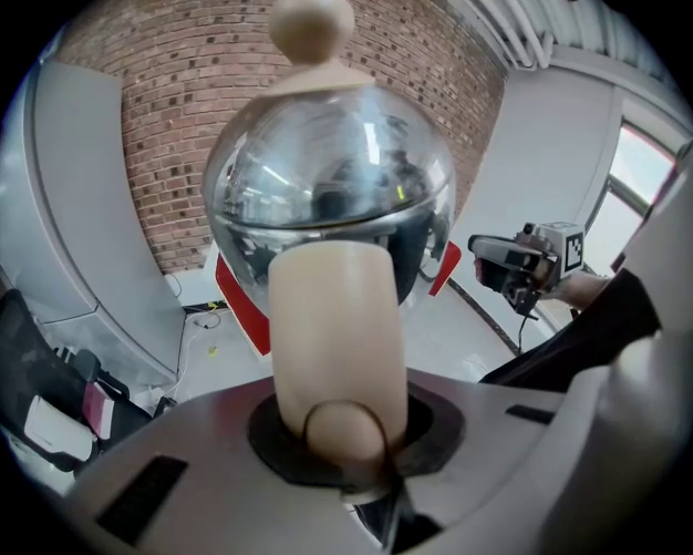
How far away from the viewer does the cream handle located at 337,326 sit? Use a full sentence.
The range from the camera to the cream handle located at 337,326 is 62 mm.
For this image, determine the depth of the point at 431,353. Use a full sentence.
The point at 431,353 appears at a camera distance of 1098 mm.
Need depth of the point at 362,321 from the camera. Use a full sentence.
The estimated depth of the point at 362,321 from the camera is 64 mm.
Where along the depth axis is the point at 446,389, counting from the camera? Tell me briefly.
The scene depth at the point at 446,389 is 65 mm.
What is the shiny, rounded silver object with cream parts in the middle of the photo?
It looks like a kettle, with a polished metal body and a cream handle.
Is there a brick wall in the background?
Yes, there is a brick wall in the background.
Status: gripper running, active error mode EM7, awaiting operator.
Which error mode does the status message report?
The status message reports error mode EM7.
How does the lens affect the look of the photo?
The photo has strong fisheye distortion, with curved shapes and dark corners.
